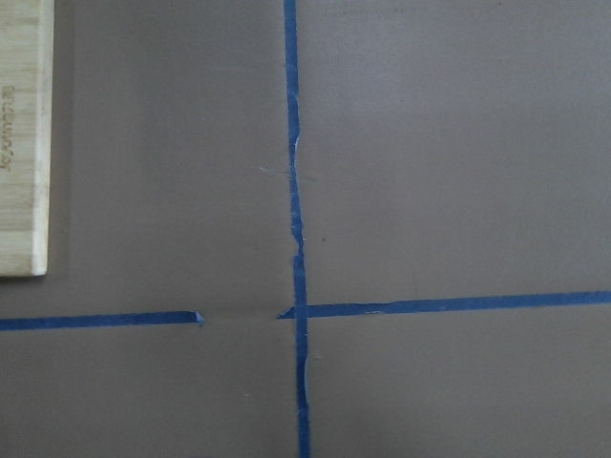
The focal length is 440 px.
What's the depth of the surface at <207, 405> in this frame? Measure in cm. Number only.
35.7
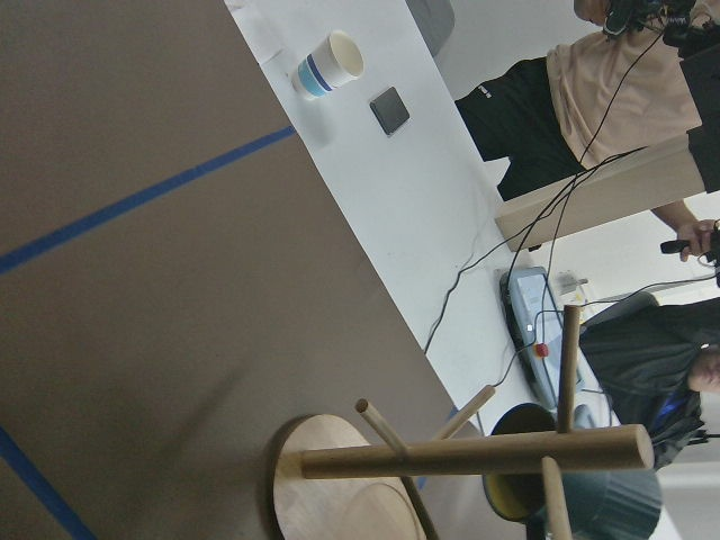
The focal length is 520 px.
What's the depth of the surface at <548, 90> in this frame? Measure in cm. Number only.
139.4
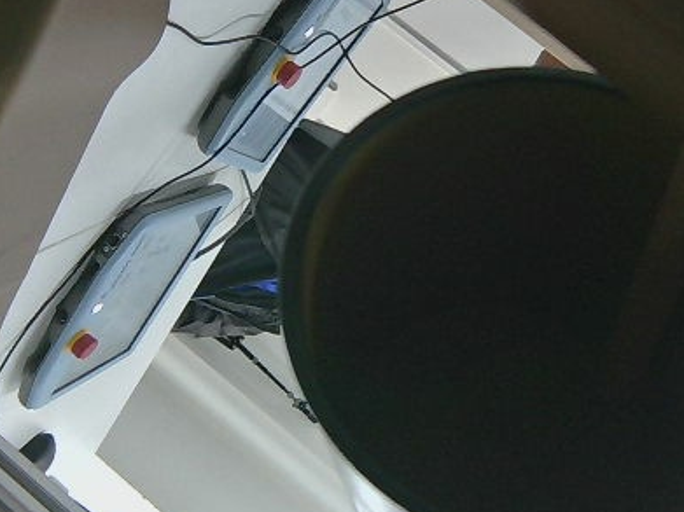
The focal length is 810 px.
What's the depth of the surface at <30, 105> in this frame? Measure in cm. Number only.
40.4
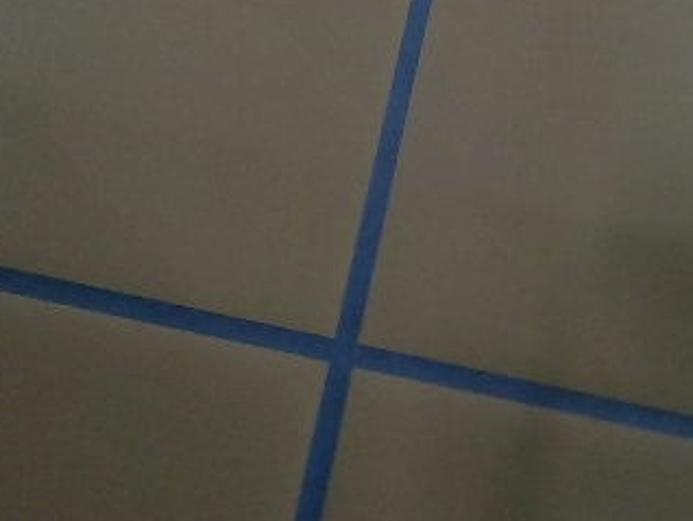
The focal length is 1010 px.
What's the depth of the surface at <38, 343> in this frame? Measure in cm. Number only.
40.3
